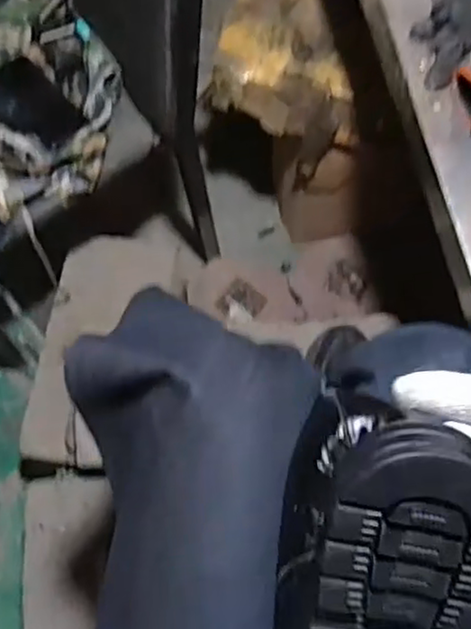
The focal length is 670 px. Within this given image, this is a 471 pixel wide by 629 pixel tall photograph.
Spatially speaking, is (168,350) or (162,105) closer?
(168,350)

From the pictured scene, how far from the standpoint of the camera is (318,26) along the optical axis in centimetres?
105.3

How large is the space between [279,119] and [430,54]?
386 millimetres

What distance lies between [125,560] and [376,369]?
0.214 meters

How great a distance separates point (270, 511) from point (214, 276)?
0.913m

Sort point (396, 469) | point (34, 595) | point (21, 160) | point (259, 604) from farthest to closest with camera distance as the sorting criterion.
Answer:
point (34, 595) → point (21, 160) → point (259, 604) → point (396, 469)

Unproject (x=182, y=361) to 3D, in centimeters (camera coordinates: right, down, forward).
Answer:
(-3.5, 3.0, 43.3)

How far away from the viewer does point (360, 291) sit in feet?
4.414

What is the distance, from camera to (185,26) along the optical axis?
799mm

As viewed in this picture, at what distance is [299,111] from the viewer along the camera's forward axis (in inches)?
41.41

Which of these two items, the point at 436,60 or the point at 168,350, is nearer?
the point at 168,350

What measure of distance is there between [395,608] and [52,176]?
74.6 cm

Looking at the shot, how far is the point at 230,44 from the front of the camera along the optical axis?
1.051 meters

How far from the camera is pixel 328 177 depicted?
1.200 metres

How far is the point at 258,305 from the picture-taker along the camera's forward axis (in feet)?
4.275

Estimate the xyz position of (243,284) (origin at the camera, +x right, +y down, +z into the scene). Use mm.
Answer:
(14, -60, 1307)

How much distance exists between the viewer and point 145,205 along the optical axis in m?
1.481

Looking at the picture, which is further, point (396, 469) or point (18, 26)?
point (18, 26)

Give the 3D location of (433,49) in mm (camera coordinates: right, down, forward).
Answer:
(198, -267, 678)

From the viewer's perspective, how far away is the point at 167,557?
408 mm

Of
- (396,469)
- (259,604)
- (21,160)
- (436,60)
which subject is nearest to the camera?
(396,469)

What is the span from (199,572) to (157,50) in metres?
0.694

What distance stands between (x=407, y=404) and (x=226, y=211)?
1141mm
